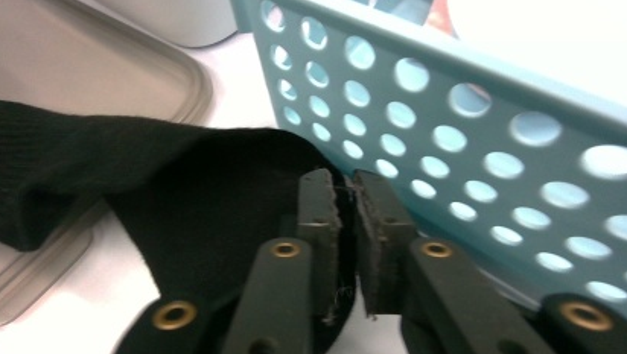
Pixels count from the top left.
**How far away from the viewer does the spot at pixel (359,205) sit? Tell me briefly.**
I'd say 90 millimetres.

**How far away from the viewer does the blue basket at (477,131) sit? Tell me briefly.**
I'd say 82 millimetres.

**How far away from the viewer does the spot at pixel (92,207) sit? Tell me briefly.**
I'd say 140 millimetres.

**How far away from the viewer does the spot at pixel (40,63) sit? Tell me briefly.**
I'd say 191 millimetres.

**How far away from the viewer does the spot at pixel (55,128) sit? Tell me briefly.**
I'd say 144 millimetres.

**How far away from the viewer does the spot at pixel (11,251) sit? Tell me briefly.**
I'd say 132 millimetres.

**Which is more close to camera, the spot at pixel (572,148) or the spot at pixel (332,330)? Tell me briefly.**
The spot at pixel (572,148), by the look of it.

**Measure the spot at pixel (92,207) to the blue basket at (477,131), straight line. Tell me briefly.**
Around 149 millimetres.

